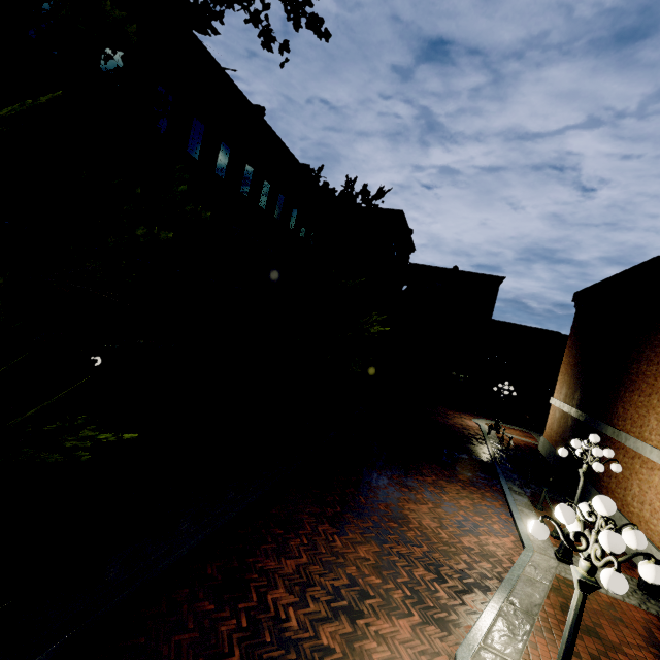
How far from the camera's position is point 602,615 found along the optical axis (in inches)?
299

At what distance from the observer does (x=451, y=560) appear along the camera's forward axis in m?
8.47

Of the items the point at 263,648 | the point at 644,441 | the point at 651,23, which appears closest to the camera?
the point at 263,648

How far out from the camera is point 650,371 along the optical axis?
11961 millimetres

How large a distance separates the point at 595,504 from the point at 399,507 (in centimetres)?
706

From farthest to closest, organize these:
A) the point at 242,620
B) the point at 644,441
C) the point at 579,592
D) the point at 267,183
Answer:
the point at 267,183, the point at 644,441, the point at 242,620, the point at 579,592

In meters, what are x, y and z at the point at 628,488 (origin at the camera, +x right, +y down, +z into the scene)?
(10.48, 5.56, 11.59)

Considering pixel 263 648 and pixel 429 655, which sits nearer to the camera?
pixel 263 648

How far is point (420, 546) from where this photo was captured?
28.8 ft

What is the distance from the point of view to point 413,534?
9.20 metres

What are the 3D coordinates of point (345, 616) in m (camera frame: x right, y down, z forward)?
(0.30, 5.34, 6.16)

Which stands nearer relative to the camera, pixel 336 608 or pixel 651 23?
pixel 336 608

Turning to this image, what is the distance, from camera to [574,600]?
4418 millimetres

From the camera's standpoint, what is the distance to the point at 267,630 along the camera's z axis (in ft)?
18.2

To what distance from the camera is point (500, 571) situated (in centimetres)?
847

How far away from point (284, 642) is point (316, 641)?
1.79 feet

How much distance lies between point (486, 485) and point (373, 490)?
5.86m

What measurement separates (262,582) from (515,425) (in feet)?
92.8

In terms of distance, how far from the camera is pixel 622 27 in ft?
253

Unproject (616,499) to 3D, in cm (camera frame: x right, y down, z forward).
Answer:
(1053, 624, 1214)

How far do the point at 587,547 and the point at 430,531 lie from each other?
19.5ft

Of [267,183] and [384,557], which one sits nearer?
[384,557]

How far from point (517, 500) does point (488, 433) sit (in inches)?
397
